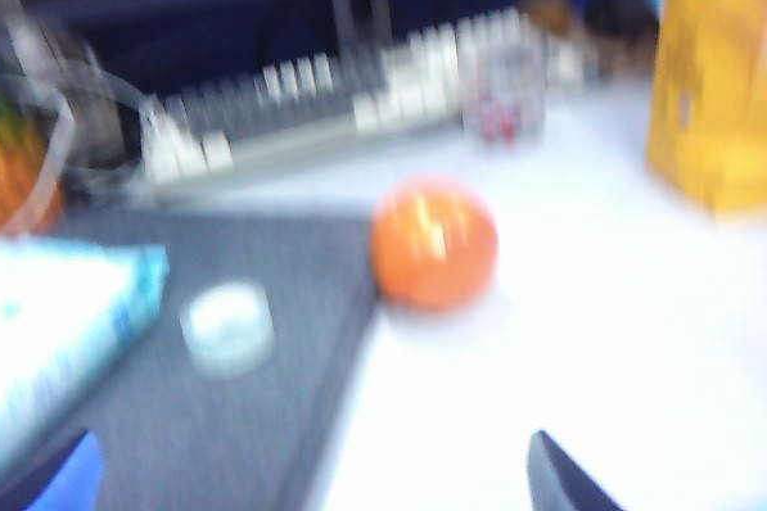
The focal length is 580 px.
(1) how far sideways is the orange from the tool tip
No need to be exact.
Solution: 0.04 meters to the right.
(2) How much farther forward along the gripper's axis is the orange than the fingertips? No need to be exact.
Solution: 0.19 meters.
